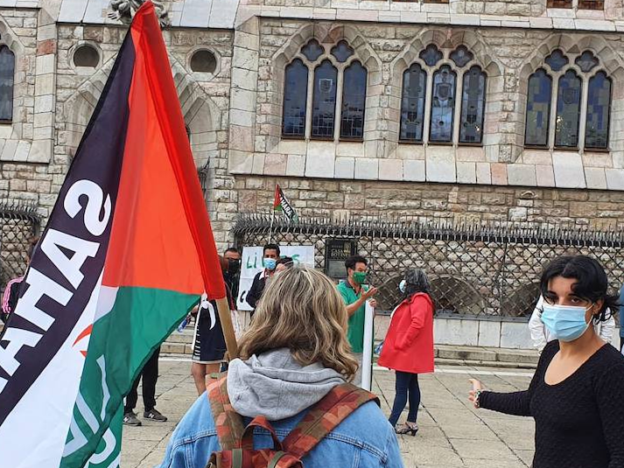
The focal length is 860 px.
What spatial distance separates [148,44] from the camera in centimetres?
251

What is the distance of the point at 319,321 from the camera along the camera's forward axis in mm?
1928

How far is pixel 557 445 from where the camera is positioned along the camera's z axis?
8.85 feet

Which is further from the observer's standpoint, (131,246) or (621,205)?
(621,205)

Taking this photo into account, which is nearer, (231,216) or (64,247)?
(64,247)

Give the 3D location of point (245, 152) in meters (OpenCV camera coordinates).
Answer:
(-1.61, -1.94, 20.94)

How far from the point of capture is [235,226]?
18.7 metres

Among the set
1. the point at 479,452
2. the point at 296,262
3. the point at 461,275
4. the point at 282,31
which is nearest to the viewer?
the point at 296,262

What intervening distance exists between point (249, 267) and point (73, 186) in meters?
14.3

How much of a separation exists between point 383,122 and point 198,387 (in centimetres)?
1377

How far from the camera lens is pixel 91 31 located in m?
21.0

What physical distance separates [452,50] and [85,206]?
65.8ft

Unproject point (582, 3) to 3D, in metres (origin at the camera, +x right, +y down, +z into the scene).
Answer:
(6.60, -5.58, 21.65)

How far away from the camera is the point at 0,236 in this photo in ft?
57.8

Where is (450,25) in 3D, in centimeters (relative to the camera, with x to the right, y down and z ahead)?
(332, -497, 2123)

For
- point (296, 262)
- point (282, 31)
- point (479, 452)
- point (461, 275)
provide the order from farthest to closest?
point (282, 31), point (461, 275), point (479, 452), point (296, 262)

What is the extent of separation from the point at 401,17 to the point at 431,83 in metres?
1.75

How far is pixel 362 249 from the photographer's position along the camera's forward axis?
18.2m

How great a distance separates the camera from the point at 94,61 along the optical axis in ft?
69.2

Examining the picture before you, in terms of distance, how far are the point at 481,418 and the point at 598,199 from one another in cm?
1261

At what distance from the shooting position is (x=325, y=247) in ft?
59.2

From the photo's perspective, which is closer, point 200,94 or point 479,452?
point 479,452

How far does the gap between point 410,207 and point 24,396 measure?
18.8 metres
